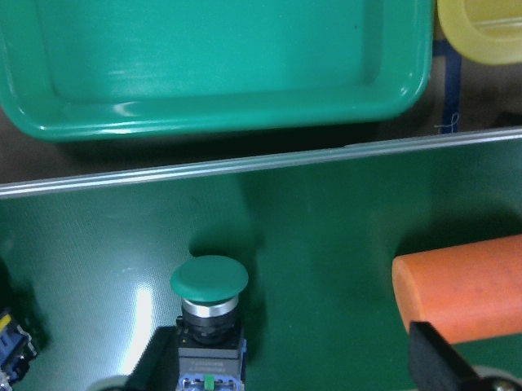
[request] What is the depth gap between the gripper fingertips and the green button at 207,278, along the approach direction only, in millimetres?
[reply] 25 millimetres
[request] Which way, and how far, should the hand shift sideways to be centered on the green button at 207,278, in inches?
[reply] 1.5 inches to the left
